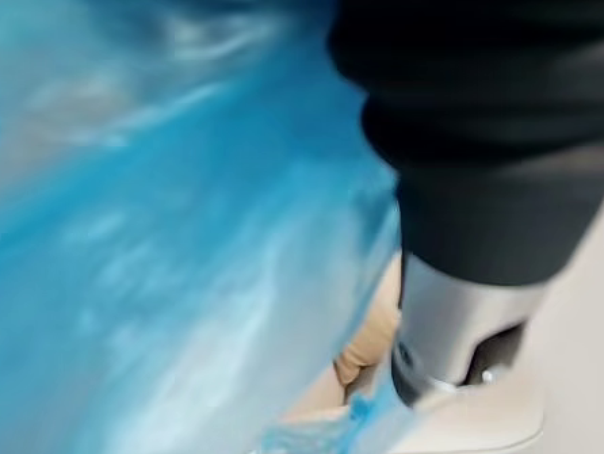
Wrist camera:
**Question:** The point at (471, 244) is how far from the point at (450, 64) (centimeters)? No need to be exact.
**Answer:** ~3 cm

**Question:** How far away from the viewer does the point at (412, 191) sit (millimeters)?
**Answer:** ~80 mm

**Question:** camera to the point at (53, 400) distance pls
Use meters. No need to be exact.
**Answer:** ~0.13 m

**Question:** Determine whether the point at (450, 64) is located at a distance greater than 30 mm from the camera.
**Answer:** Yes

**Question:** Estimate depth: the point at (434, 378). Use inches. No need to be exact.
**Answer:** ~5 in

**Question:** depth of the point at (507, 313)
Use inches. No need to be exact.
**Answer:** ~4 in

